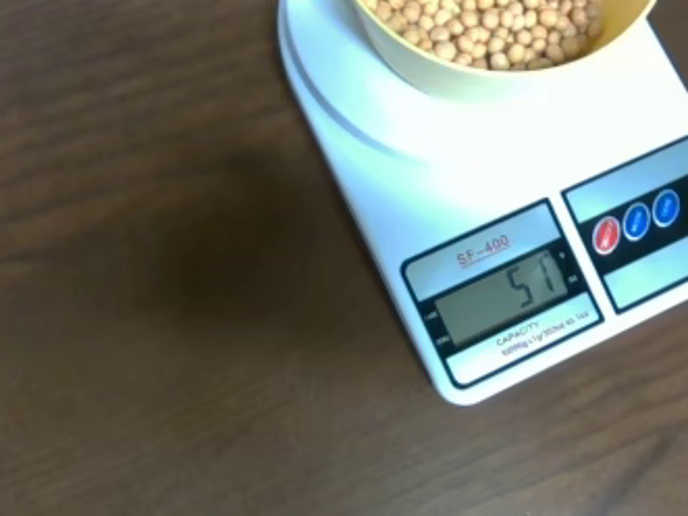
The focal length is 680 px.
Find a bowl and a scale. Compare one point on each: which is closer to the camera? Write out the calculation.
Bowl: pixel (400, 53), depth ≈ 22.9 cm
Scale: pixel (547, 209), depth ≈ 27.3 cm
Depths: 22.9 < 27.3
Answer: bowl
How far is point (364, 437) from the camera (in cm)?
27.4
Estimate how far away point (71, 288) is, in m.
0.274
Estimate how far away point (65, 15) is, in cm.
29.4
